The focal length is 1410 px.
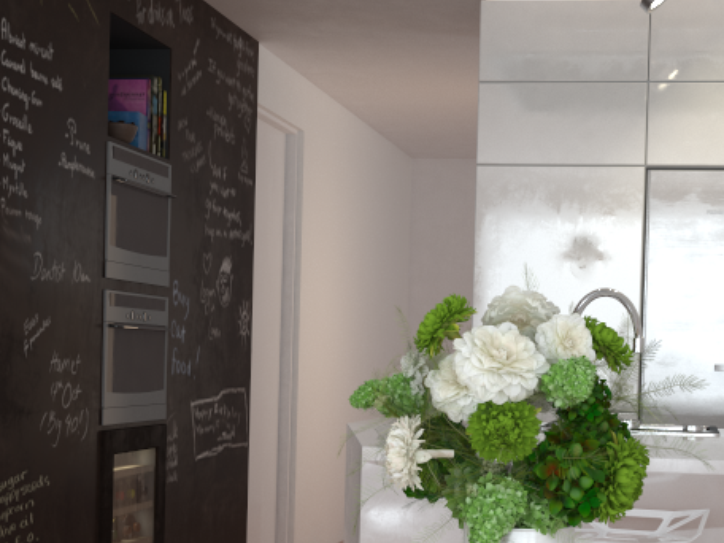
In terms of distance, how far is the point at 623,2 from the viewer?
5254 millimetres

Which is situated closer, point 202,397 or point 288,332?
point 202,397

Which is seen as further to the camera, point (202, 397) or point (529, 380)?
point (202, 397)

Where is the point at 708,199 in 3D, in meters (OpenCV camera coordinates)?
(1.28, -0.27, 5.15)

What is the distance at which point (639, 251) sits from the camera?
17.0ft

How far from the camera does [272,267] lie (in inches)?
281

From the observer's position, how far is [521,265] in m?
5.28

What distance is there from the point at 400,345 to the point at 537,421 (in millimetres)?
8278

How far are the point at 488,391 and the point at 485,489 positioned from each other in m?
0.11

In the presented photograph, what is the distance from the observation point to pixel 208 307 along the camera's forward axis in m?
5.91

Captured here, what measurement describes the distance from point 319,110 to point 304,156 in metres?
0.41

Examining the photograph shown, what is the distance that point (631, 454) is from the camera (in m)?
1.58

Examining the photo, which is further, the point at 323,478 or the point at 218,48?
the point at 323,478

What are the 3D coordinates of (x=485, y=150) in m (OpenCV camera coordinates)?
(0.46, -0.46, 5.34)

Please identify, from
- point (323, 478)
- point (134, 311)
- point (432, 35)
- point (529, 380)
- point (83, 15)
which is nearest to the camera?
point (529, 380)

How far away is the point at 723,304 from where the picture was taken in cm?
511

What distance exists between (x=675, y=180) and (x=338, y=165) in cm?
317

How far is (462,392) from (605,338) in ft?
0.61

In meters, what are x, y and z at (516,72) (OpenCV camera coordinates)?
(0.58, -0.74, 5.33)

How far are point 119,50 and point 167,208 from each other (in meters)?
0.64

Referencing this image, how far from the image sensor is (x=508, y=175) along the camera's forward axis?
5.31m

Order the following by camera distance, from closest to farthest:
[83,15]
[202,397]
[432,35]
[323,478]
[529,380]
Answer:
1. [529,380]
2. [83,15]
3. [202,397]
4. [432,35]
5. [323,478]

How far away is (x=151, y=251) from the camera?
17.3ft
